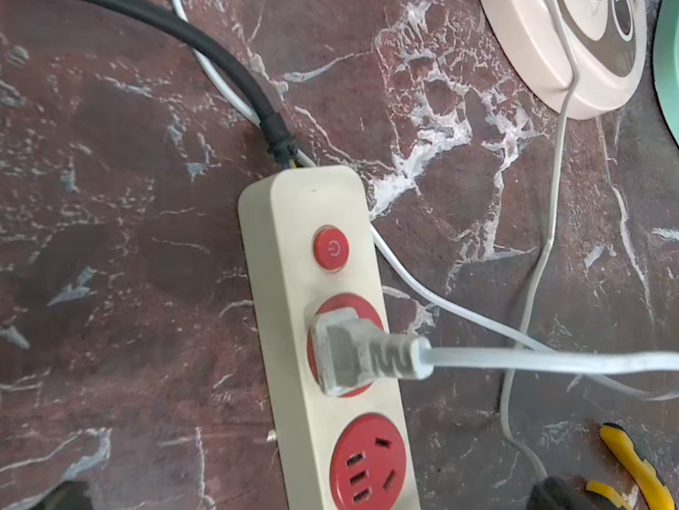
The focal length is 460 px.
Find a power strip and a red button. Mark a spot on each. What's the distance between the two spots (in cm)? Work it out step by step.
Power strip: at (304, 214), depth ≈ 17.6 cm
Red button: at (331, 242), depth ≈ 17.9 cm
Gap across the image ≈ 1.5 cm
Depth gap = 17.9 − 17.6 = 0.3 cm
Straight-line distance = √(gap across the image² + depth gap²) = √(1.5² + 0.3²) = 1.5 cm
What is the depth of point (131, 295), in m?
0.164
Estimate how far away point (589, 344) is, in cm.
32.8
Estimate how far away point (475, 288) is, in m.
0.266
